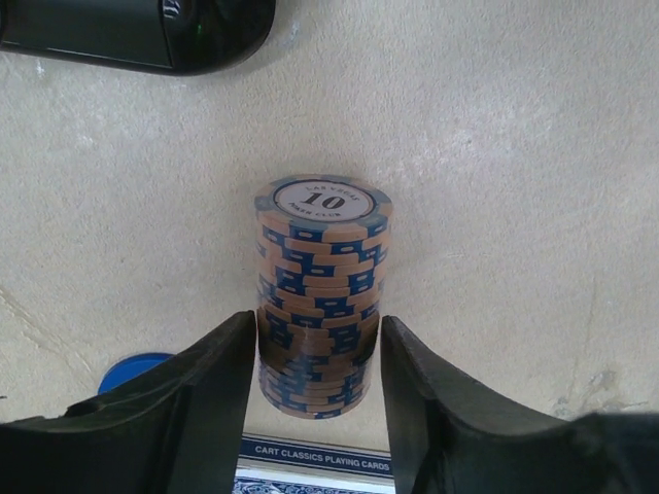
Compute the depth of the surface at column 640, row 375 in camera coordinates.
about 205 mm
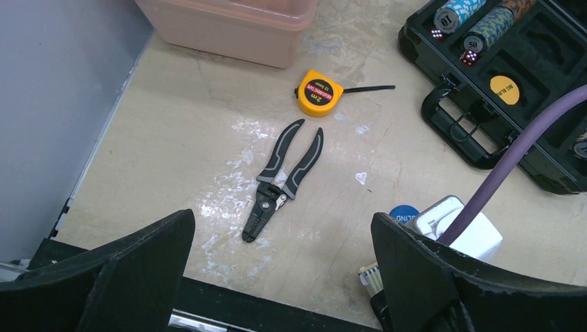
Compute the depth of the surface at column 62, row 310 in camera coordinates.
about 64 mm
